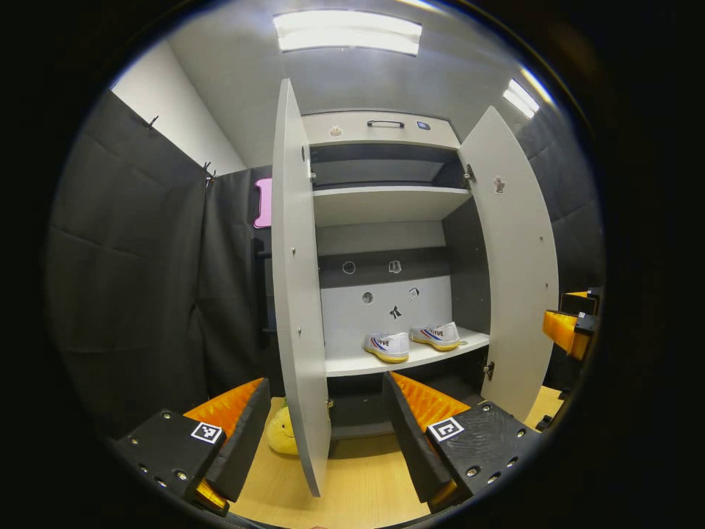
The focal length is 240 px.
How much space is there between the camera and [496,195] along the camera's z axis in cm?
41.5

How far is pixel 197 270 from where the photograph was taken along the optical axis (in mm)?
1131

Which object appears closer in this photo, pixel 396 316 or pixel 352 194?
pixel 352 194

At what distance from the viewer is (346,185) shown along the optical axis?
0.693m

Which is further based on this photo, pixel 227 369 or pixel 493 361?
pixel 227 369

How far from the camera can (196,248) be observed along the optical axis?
1.131m

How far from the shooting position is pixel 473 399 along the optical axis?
1.454 ft

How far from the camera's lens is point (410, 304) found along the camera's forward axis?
30.01 inches

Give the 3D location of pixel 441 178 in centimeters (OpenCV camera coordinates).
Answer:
(27.9, -29.6, 63.9)

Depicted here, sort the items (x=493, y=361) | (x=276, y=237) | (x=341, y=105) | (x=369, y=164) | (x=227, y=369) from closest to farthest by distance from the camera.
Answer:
(x=276, y=237), (x=493, y=361), (x=369, y=164), (x=227, y=369), (x=341, y=105)

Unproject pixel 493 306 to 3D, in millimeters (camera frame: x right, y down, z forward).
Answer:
(329, 104, 464)

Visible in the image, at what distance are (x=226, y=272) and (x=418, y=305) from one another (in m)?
0.998

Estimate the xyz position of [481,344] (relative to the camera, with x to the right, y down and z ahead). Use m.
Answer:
(0.300, 0.201, 0.450)

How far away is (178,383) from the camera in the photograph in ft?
2.642

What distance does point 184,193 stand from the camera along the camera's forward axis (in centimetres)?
103.8

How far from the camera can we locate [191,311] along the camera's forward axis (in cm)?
103.8

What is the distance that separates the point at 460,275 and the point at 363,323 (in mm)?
352

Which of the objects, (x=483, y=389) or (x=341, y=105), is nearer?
(x=483, y=389)

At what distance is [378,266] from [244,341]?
901mm

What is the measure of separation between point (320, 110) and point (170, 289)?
1.109 m

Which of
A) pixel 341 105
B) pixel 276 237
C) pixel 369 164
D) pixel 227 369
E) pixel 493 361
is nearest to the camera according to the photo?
pixel 276 237

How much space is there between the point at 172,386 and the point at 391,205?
1331 mm

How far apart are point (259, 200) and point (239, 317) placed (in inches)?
30.55
